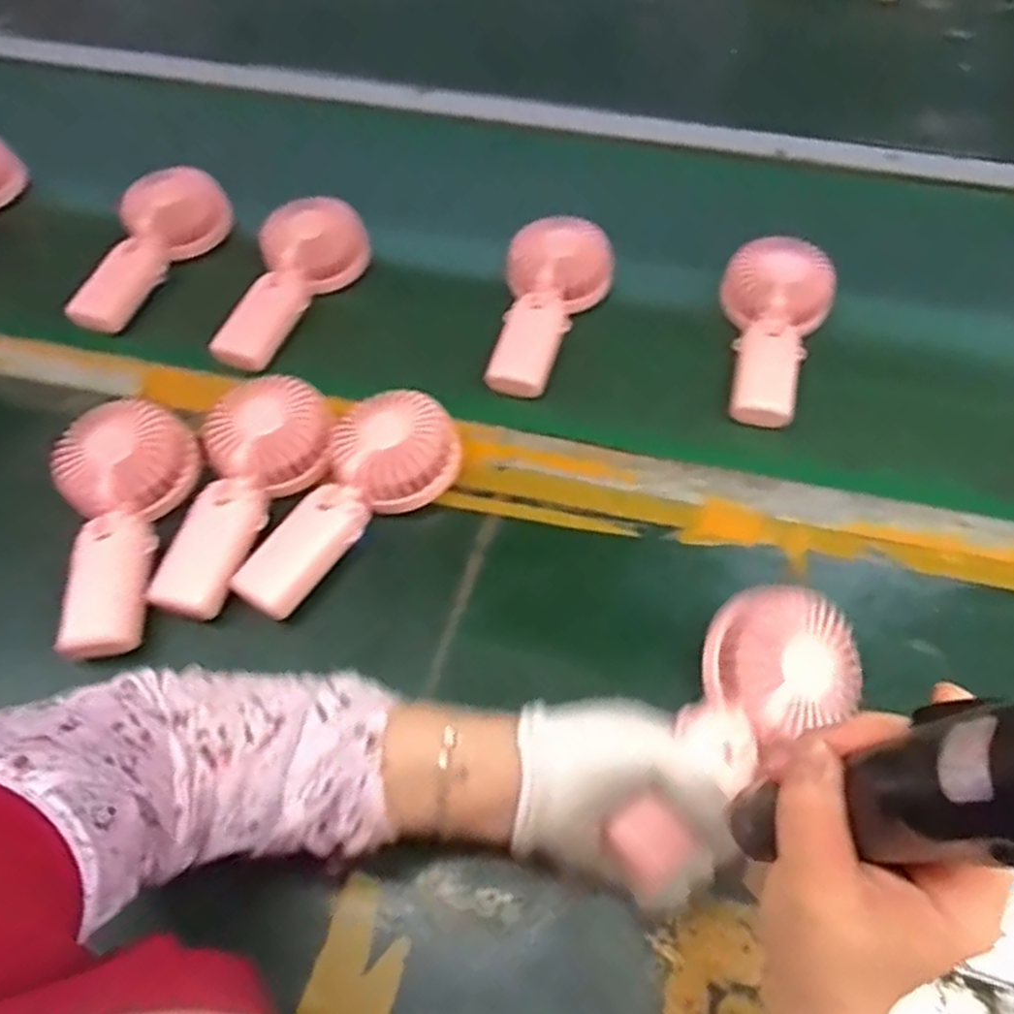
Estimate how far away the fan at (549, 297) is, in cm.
64.2
